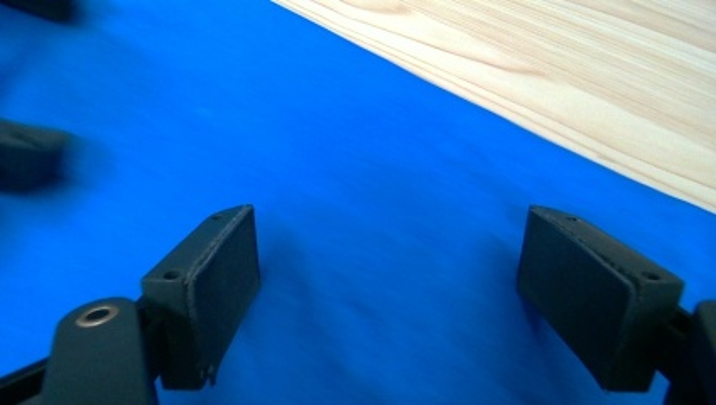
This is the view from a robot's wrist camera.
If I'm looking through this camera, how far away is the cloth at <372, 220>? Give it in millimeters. It's roughly 96 mm from the lens.
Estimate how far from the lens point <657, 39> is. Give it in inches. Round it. That's 6 in.
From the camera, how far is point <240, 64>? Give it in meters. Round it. Approximately 0.14 m.
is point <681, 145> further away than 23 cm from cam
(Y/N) N
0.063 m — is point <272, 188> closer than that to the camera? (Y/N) N
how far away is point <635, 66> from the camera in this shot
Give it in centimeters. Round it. Around 15 cm.
